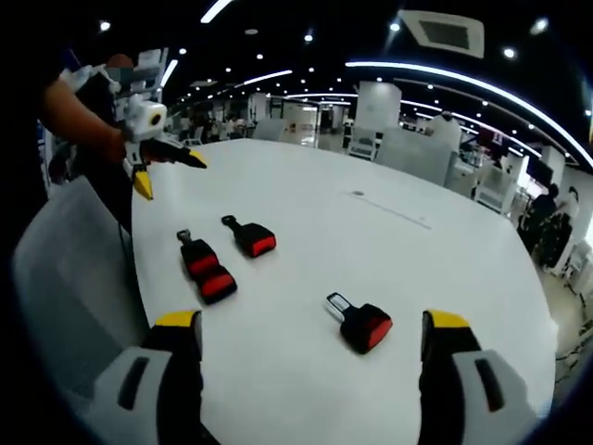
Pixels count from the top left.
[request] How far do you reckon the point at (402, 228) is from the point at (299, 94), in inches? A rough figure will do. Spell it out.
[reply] Two hundred sixty-four inches
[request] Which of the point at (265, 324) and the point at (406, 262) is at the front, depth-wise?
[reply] The point at (265, 324)
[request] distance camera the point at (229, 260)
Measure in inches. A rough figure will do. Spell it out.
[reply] Twelve inches
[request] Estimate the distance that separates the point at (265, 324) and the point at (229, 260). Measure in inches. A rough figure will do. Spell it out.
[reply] Five inches
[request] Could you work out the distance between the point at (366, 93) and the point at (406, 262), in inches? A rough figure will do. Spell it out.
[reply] Two hundred ten inches
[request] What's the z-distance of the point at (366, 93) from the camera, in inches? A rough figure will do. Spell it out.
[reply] One hundred fifty-nine inches
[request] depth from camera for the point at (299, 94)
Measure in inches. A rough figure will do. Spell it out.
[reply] Two hundred fourteen inches
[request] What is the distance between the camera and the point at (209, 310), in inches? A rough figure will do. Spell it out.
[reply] Eight inches
